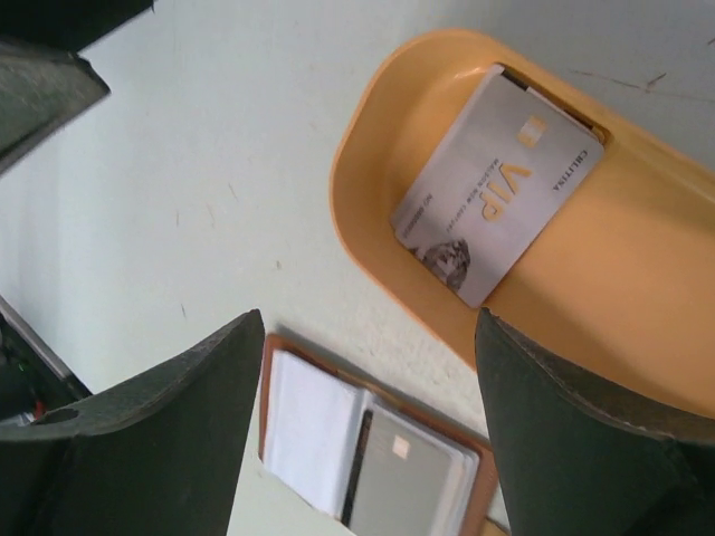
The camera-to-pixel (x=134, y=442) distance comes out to 6.8 cm.
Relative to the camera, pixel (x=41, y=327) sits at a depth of 54.8 cm.
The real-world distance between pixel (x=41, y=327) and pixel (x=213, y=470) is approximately 55.3 cm.
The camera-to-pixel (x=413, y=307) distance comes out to 19.7 cm.
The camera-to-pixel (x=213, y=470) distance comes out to 10.1 cm.
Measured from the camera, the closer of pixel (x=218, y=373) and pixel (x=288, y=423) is pixel (x=218, y=373).
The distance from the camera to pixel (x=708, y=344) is 16.9 cm.
